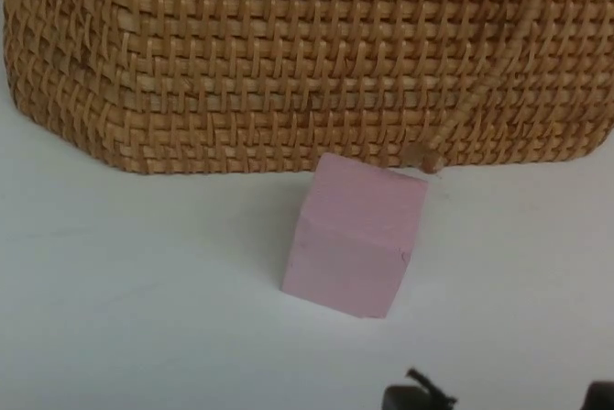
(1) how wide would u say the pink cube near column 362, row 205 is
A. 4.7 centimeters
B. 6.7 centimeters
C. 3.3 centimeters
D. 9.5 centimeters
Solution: C. 3.3 centimeters
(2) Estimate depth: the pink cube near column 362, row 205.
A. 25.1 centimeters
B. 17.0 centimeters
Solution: A. 25.1 centimeters
